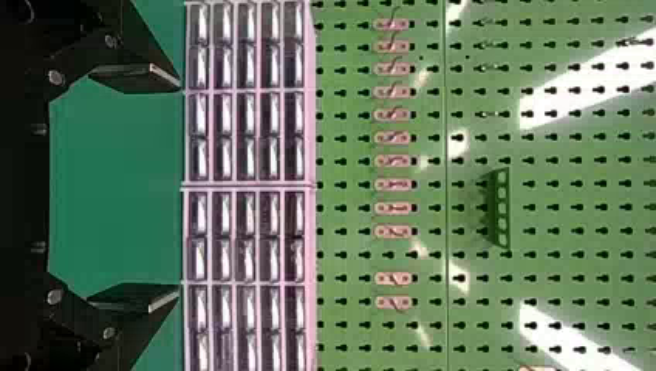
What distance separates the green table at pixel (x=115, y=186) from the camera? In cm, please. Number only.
41.3

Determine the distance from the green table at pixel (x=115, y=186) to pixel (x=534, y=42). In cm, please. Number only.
82.3

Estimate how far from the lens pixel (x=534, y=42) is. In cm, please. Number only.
70.6

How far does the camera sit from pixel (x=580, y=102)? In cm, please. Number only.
69.9

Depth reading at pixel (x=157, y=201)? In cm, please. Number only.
50.5

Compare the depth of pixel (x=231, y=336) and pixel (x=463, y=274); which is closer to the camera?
pixel (x=231, y=336)

